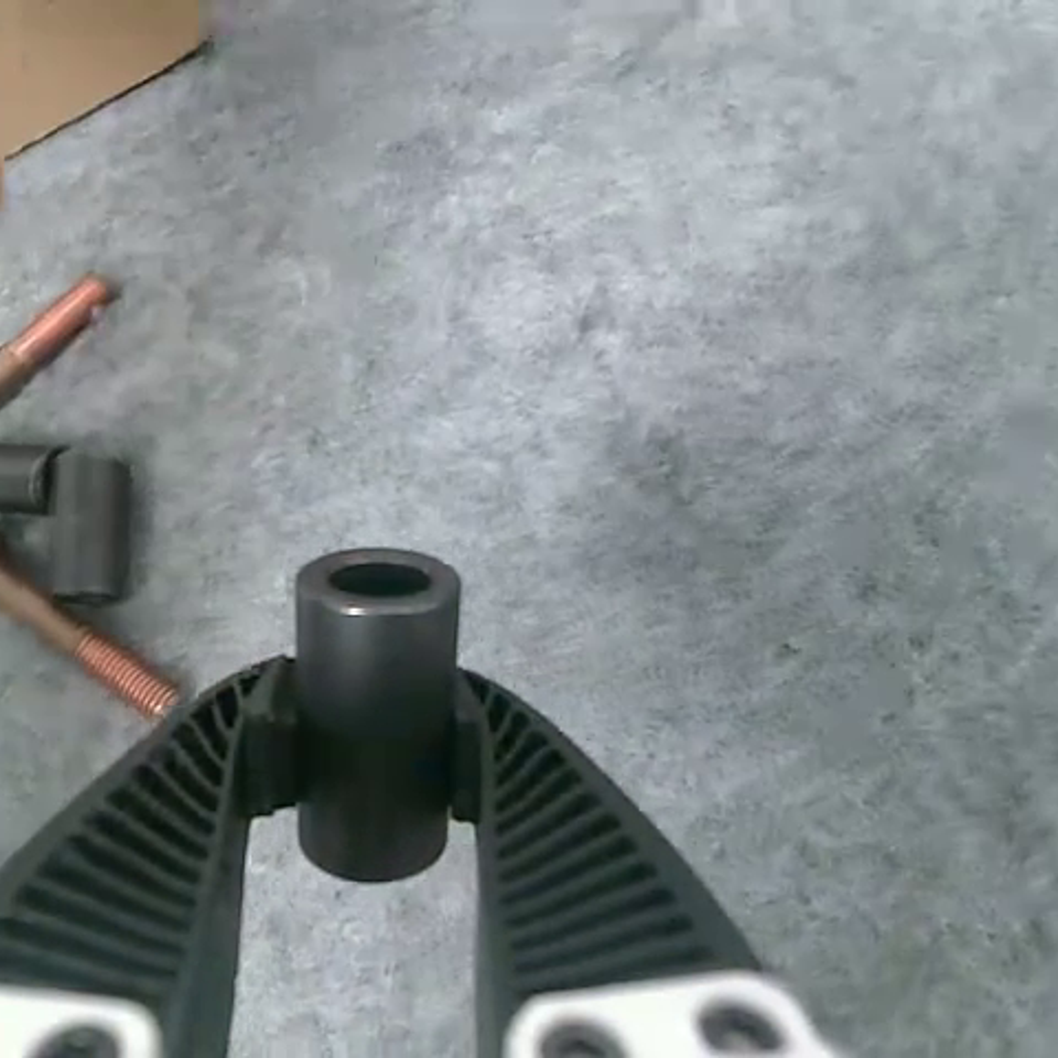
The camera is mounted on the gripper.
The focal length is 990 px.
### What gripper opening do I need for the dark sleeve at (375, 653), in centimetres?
~1.8cm

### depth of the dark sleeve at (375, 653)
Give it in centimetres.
~11.1cm

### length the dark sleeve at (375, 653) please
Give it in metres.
~0.041m

